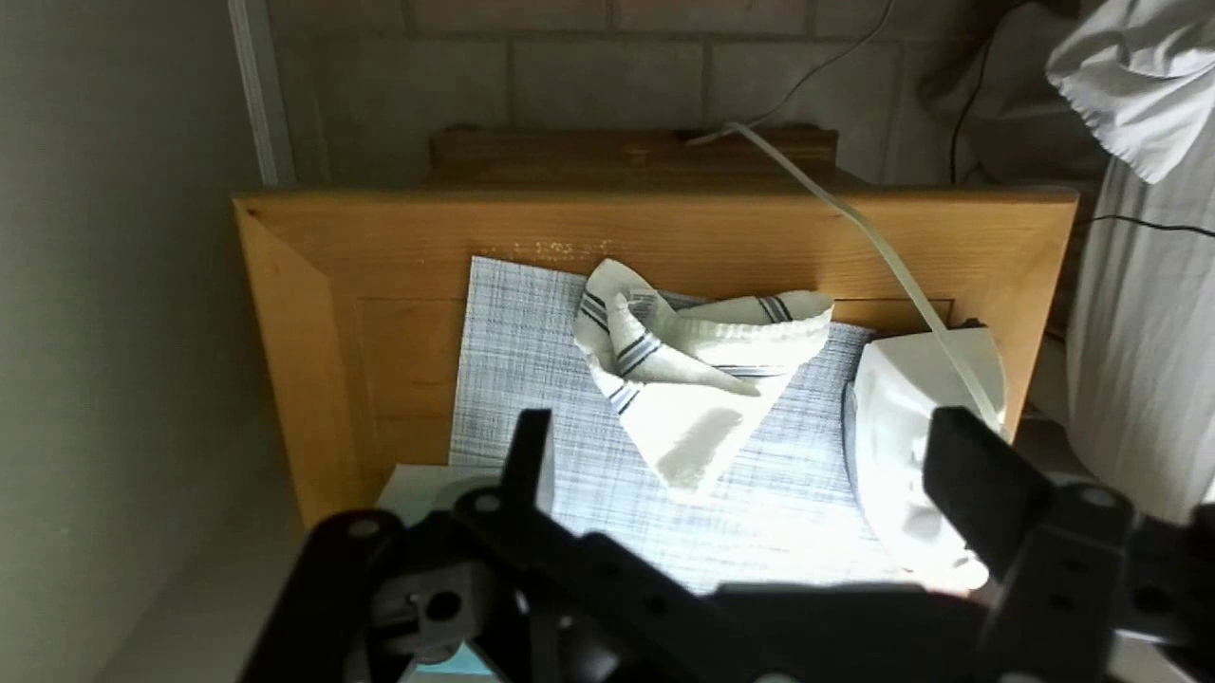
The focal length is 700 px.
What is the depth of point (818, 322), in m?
0.504
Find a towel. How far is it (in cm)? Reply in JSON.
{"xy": [694, 366], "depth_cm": 51.4}
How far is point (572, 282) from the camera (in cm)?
55.5
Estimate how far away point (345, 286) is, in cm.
56.2
